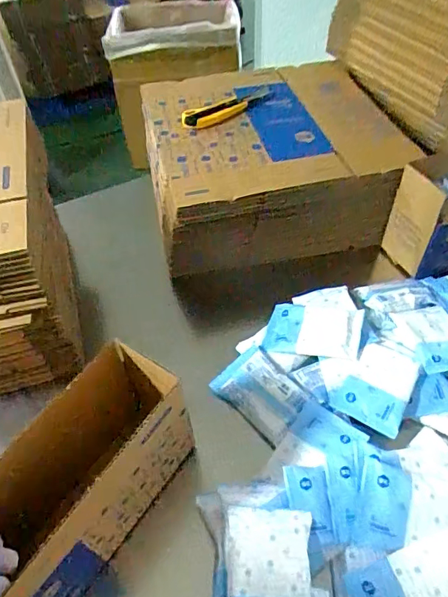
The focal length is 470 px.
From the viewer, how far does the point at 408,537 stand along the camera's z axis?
1.610 feet

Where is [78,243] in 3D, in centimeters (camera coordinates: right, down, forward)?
(-32.0, -12.0, 102.8)

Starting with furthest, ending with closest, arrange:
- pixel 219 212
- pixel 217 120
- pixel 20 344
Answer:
pixel 217 120, pixel 219 212, pixel 20 344

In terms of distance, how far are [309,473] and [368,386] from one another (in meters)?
0.163

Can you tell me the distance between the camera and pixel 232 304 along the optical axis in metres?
1.013

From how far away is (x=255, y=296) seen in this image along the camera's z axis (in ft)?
3.252

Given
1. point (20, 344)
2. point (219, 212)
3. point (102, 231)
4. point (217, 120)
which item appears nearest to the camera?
point (20, 344)

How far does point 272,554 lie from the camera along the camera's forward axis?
1.563 feet

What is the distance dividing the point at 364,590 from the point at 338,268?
0.567 meters

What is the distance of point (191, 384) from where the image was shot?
3.588 ft

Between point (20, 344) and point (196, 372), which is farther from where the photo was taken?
point (196, 372)

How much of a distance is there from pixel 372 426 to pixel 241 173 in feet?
1.479

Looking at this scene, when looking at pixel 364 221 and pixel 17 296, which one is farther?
pixel 364 221

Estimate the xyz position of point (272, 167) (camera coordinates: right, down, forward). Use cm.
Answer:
(7.9, -21.6, 77.1)

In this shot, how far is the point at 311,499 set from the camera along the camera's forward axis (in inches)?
20.39

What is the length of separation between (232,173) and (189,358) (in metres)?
0.470

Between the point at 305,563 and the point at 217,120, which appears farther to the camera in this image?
the point at 217,120

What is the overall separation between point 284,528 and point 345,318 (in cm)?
31.4

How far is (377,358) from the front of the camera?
0.662 metres

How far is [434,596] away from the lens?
0.463 metres

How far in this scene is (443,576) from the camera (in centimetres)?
47.2

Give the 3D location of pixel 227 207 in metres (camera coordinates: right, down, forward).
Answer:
(0.005, -0.149, 0.764)

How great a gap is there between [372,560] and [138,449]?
0.274 metres
